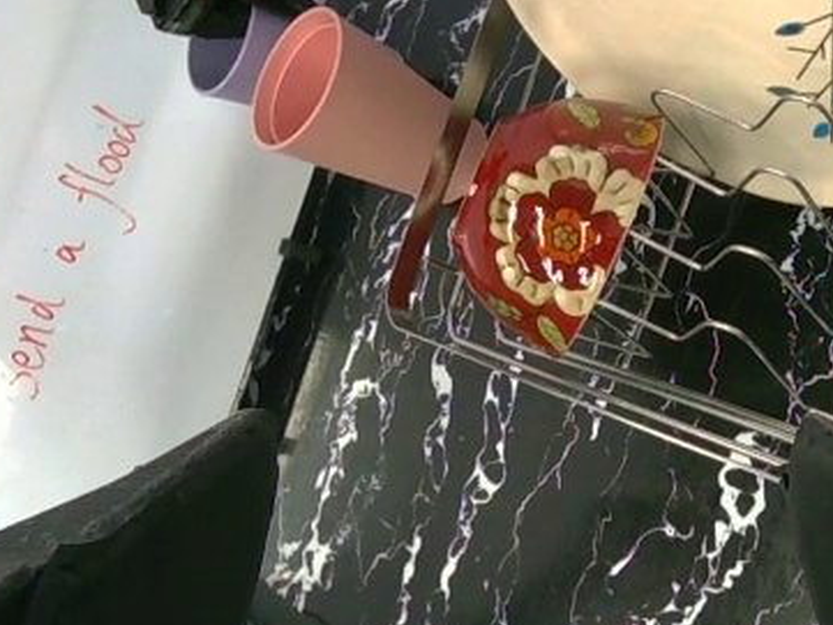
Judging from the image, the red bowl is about 10 cm long.
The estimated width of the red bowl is 7 cm.
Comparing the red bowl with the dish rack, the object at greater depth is the dish rack.
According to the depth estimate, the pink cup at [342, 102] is 49 cm from the camera.
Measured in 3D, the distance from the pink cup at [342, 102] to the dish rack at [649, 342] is 21 cm.
